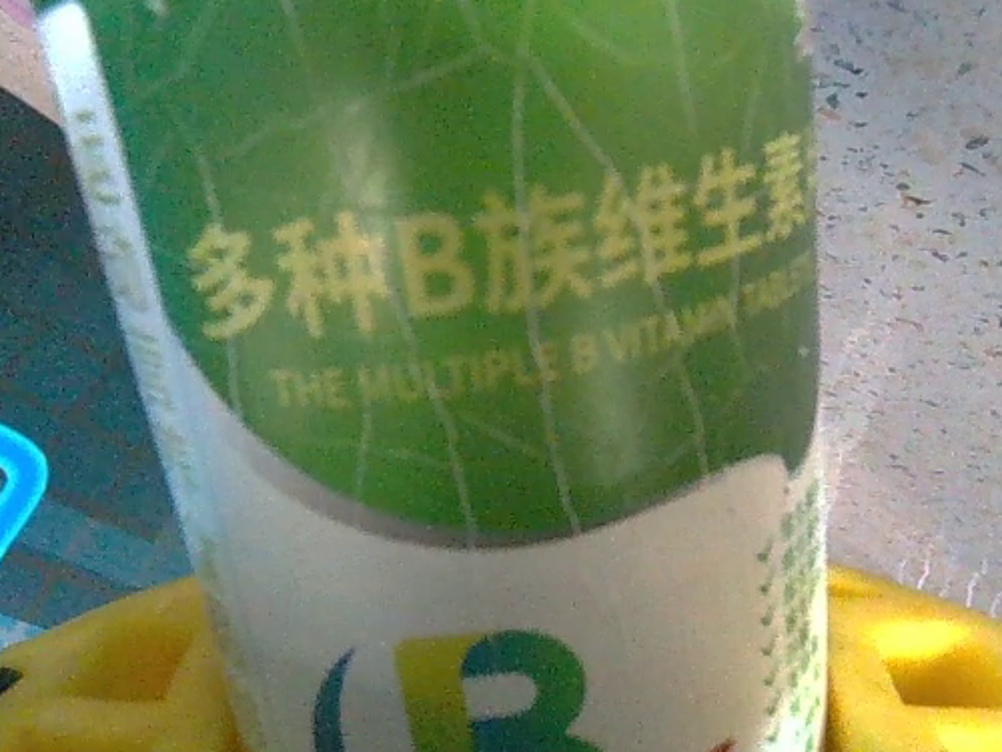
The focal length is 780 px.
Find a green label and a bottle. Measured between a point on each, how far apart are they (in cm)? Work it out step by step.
Green label: pixel (471, 149), depth ≈ 3.8 cm
Bottle: pixel (435, 105), depth ≈ 3.7 cm
Gap in the image plane ≈ 0.3 cm
Depth gap = 3.8 - 3.7 = 0.1 cm
Straight-line distance = √(gap in the image plane² + depth gap²) = √(0.3² + 0.1²) = 0.3 cm
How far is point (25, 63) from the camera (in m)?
0.318
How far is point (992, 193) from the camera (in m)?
0.121
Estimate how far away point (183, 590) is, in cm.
7.3
